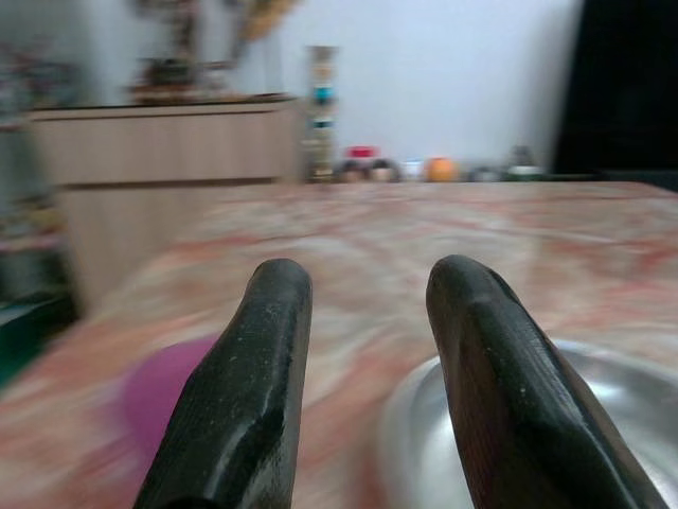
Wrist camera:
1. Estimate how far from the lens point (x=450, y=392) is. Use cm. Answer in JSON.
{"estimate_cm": 9.2}
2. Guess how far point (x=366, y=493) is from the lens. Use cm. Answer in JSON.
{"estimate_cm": 22.0}
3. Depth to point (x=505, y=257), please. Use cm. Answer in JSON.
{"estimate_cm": 51.5}
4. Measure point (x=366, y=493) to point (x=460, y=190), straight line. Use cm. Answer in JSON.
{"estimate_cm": 73.8}
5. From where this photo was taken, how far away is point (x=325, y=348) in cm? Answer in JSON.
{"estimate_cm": 34.4}
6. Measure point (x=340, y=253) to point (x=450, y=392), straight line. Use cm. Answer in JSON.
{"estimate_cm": 44.3}
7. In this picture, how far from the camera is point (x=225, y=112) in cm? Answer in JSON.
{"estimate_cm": 93.9}
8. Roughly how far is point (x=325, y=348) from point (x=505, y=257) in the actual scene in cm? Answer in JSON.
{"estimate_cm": 27.9}
